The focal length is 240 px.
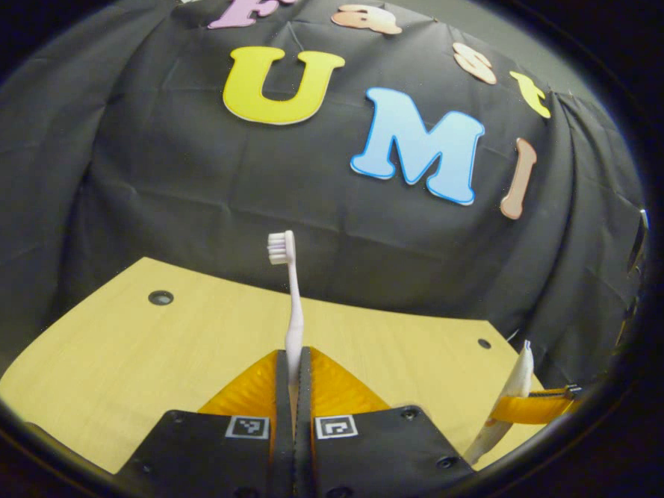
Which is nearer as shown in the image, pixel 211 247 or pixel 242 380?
pixel 242 380

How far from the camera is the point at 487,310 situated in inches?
29.22

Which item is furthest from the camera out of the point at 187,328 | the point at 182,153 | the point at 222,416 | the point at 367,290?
the point at 367,290

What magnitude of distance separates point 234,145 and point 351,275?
50.8 centimetres

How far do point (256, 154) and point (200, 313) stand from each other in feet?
1.487

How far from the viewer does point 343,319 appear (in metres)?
0.580

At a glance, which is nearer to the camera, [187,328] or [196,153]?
[187,328]

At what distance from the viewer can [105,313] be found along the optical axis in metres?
0.302

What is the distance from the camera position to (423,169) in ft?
1.917

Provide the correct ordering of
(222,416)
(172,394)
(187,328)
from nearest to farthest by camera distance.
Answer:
(222,416)
(172,394)
(187,328)

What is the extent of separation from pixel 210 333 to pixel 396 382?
0.388 metres

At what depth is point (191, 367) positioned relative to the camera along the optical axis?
294mm

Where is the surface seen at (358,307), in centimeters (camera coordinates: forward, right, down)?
(71.2, 8.7, 20.1)

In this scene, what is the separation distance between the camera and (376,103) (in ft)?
1.672

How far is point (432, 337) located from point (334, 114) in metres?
0.717

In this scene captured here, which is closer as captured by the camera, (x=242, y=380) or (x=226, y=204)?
(x=242, y=380)

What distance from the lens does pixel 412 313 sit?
75.0cm

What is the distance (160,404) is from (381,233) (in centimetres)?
64.3

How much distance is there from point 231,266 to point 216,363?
1.163ft

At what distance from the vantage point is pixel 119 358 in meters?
0.232

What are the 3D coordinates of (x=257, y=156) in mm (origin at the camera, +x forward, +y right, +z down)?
(538, -179, -267)

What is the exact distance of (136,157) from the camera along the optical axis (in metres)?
0.480

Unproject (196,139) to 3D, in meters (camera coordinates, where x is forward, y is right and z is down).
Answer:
(0.499, -0.345, -0.336)
